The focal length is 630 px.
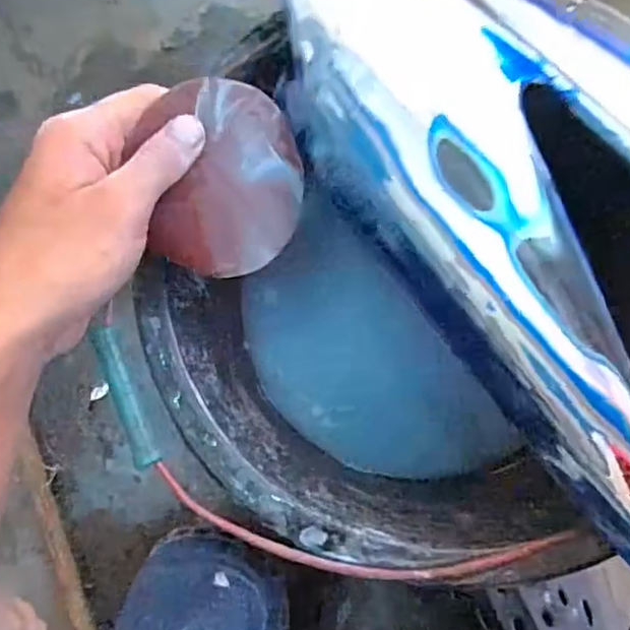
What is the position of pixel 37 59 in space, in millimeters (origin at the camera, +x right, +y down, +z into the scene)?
(-291, -267, 649)

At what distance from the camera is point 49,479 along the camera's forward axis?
0.578 meters

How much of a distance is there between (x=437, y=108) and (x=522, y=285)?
8.6 centimetres

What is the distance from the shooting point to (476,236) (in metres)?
0.279

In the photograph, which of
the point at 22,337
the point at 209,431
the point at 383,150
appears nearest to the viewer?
the point at 22,337

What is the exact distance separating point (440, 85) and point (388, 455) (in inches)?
10.43

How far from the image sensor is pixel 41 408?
0.594m

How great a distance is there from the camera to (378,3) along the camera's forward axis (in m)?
0.295

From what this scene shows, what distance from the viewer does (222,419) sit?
0.339 m

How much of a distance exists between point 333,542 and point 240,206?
6.84 inches

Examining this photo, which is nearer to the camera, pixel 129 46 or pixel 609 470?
pixel 609 470

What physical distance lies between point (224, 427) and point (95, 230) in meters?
0.132

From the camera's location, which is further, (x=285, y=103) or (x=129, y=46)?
(x=129, y=46)

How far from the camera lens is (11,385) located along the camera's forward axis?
0.844 ft

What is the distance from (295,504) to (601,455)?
142 mm

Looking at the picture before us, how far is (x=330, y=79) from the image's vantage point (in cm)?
30.1

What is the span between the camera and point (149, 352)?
0.334 meters

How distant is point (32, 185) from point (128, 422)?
0.128 metres

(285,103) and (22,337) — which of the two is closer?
(22,337)

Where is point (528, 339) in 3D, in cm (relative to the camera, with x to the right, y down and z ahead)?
(9.1, 1.1, 27.6)

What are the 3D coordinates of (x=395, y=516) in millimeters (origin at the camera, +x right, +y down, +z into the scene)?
(45, 113, 356)

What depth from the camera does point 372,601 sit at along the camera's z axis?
58.8cm

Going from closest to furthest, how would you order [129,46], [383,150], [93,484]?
[383,150], [93,484], [129,46]
